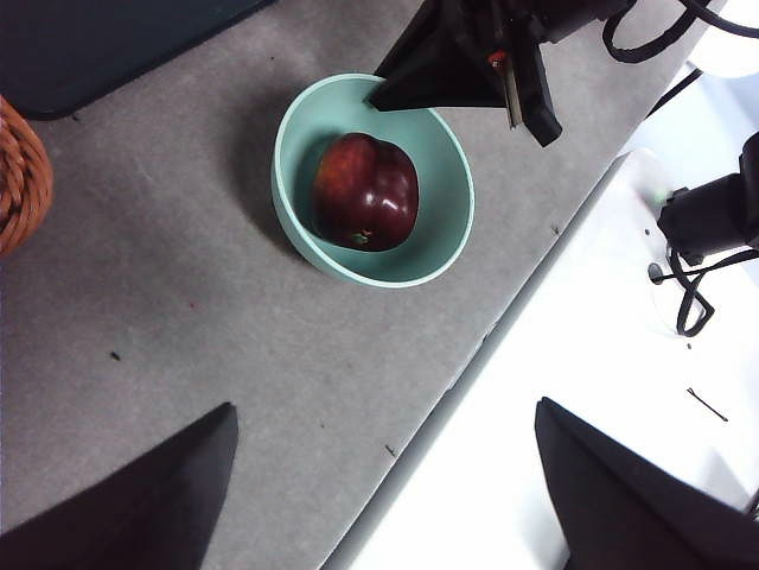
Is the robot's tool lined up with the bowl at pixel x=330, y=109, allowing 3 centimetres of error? No
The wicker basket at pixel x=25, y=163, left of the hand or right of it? left
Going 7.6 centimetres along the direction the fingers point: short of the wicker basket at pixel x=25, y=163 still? Yes
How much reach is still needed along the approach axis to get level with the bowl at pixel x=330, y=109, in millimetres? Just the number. 219
